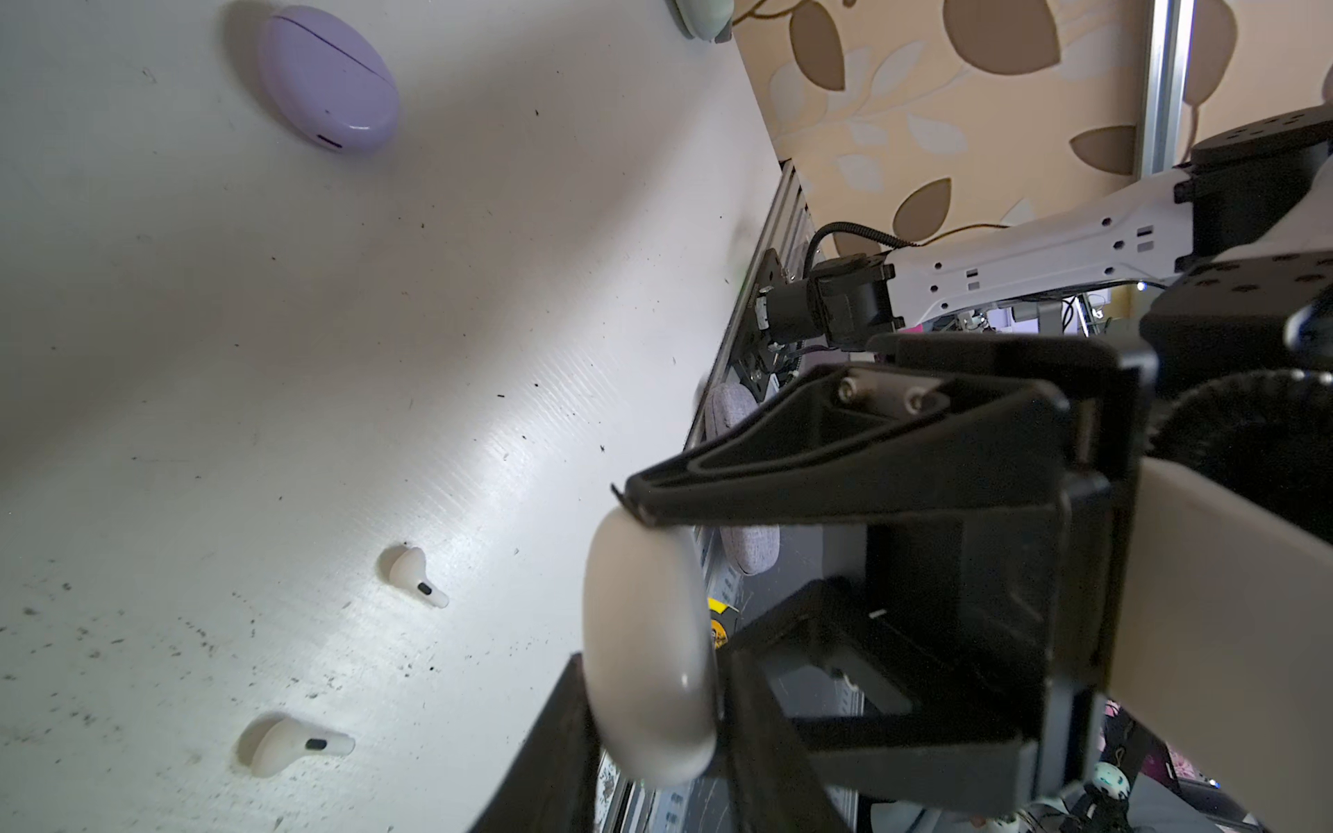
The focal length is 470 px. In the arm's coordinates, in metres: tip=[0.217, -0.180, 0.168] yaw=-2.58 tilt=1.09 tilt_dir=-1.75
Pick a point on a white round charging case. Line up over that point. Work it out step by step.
White round charging case: at (650, 663)
Spot straight below the gripper: (347, 613)
Gap right in the image ~ -0.021 m (as if seen from straight overhead; perspective puts the point's pixel right of the landing spot)
Gap up in the image ~ 0.008 m (as if seen from straight overhead; perspective puts the point's pixel below the landing spot)
Image right, in the arm's axes = (cos(yaw), sin(yaw)) = (cos(-2.58), sin(-2.58)) = (-0.846, -0.533)
Image up, in the arm's axes = (-sin(yaw), cos(yaw)) = (0.533, -0.846)
Move = gap right * image right + gap up * image up = -0.021 * (-0.846, -0.533) + 0.008 * (0.533, -0.846) = (0.022, 0.004) m
Target = tip + move = (0.217, -0.180) + (0.022, 0.004) = (0.239, -0.176) m
Distance to move = sqrt(0.022**2 + 0.004**2) = 0.022 m
Lined up already (within 0.02 m)? 0.022 >= 0.02, so no
